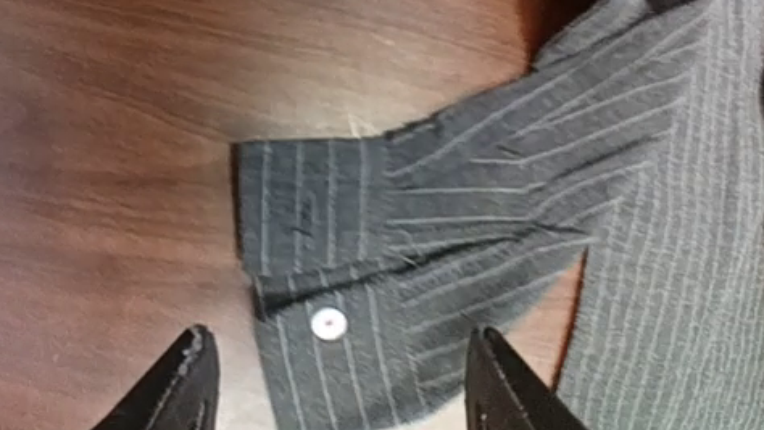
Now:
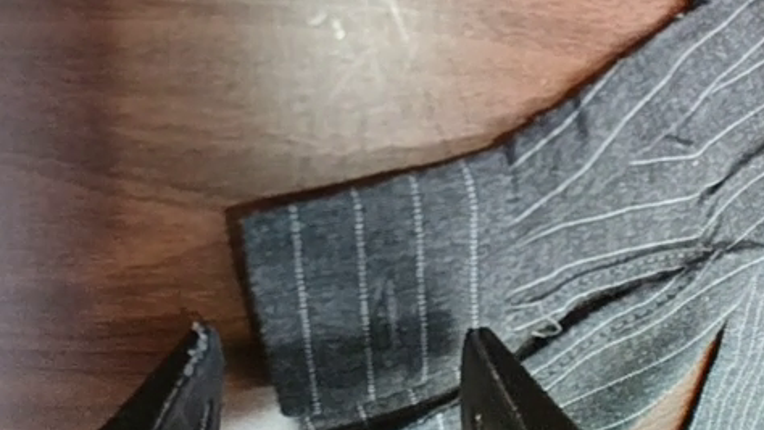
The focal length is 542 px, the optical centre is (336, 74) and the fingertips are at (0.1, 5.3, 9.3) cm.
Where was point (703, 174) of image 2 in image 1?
[529, 176]
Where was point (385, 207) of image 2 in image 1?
[315, 150]
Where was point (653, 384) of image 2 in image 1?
[497, 315]
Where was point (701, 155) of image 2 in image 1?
[527, 163]
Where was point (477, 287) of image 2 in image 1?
[364, 209]
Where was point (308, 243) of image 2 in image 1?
[272, 161]
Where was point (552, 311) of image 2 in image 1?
[417, 244]
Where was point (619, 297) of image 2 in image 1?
[466, 247]
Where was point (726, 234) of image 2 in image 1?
[550, 220]
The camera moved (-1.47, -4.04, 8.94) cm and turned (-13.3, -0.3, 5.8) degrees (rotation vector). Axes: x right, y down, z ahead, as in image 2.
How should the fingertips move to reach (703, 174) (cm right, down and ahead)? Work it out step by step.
In image 1: (529, 176)
Lens distortion: too large to triangulate
Depth by eye ≈ 11.4 cm
Right of the camera ≈ 9.3 cm
Down from the camera ≈ 2.5 cm
Offset = (right, down, depth) − fingertips = (9.3, 2.5, 11.4) − (0.1, 5.3, 9.3) = (9.2, -2.8, 2.1) cm
Would closing now pinch that exact spot? no
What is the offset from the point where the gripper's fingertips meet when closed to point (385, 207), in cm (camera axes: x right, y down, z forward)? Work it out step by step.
In image 1: (315, 150)
Lens distortion: small
With the camera's turn undone = (315, 150) rotated by (13.3, 0.3, -5.8) degrees = (319, 25)
Parallax in y = 25 − 207 = -182 px
Pixels from centre = 25 − 74 = -49 px
Depth = (focal length × move down − pixels from centre × move ahead) / parallax = (542 × (-4.04) − (-49) × 8.94) / (-182) = (-2189.68 − (-438.06)) / (-182) = -1751.62 / (-182) = 9.6 cm
Right of the camera = (x − centre x) × depth / focal length = (385 − 336) × 9.6 / 542 = 0.9 cm
Down from the camera = (y − centre y) × depth / focal length = (207 − 74) × 9.6 / 542 = 2.4 cm
Offset = (right, down, depth) − fingertips = (0.9, 2.4, 9.6) − (0.1, 5.3, 9.3) = (0.8, -2.9, 0.3) cm
Would closing now pinch that exact spot? no
